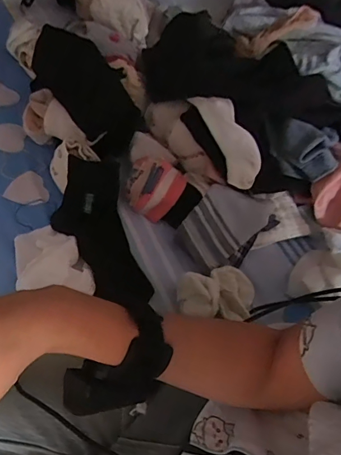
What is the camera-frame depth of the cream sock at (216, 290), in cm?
53.8
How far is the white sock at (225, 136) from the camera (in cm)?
54.4
